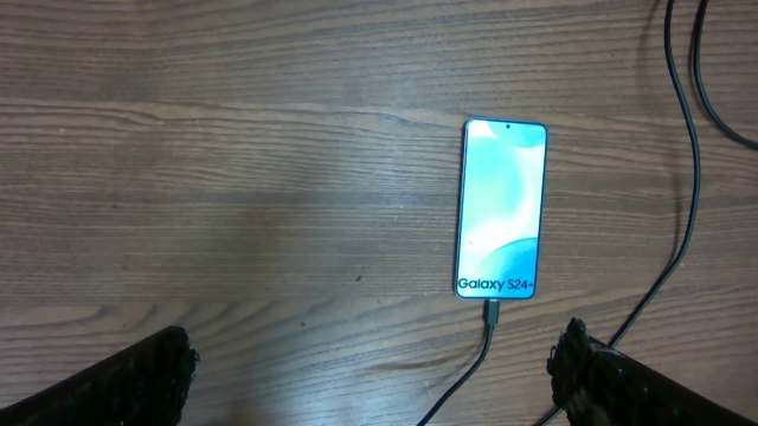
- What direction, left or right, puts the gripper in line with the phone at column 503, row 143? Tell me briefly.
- The phone at column 503, row 143 is positioned to the gripper's right.
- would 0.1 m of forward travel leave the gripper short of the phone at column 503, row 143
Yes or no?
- Yes.
